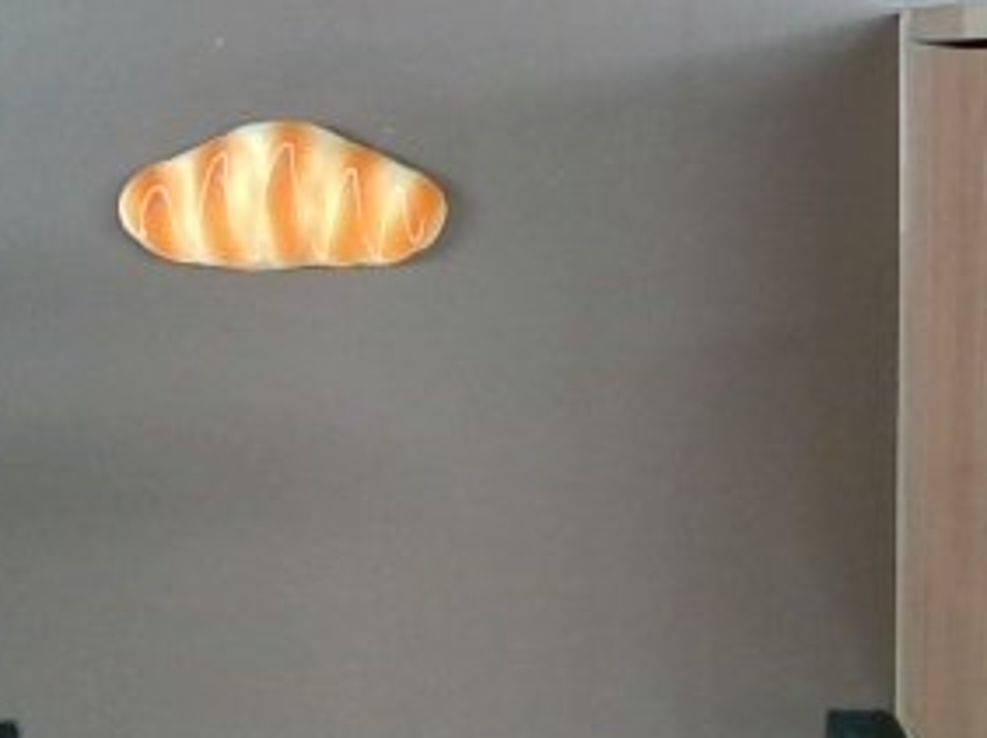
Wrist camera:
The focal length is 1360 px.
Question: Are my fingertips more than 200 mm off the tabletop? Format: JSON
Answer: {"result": true}

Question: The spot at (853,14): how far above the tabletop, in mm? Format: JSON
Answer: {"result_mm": 0}

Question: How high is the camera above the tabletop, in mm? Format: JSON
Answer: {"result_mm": 596}

